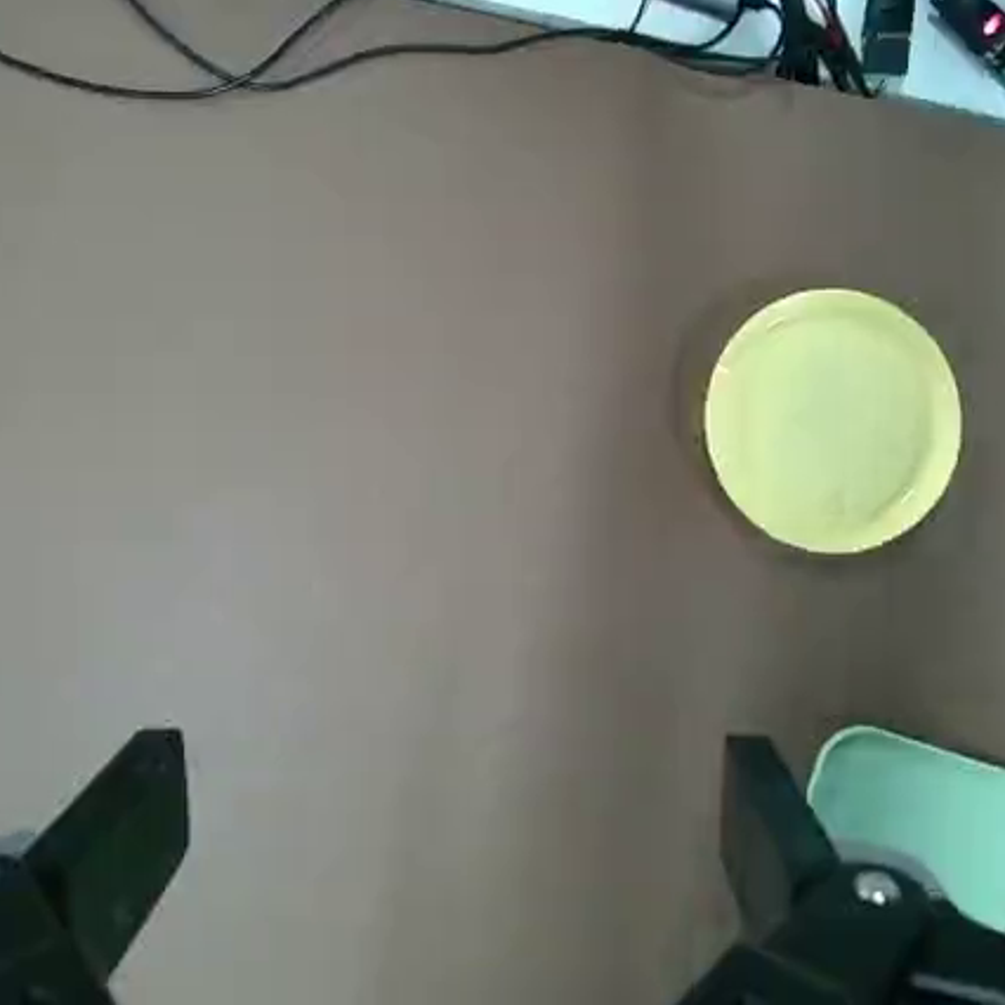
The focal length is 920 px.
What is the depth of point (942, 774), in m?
0.649
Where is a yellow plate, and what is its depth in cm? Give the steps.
Position in the image: (833, 421)
Edge pixels: (832, 288), (832, 555)
Size in the image = 555 − 288 = 267 px
True size ≈ 18.9 cm
Distance from the camera = focal length × true size ÷ size in the image = 920 × 18.9 ÷ 267 = 65.1 cm
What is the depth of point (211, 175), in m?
0.642
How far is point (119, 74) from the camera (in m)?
0.642
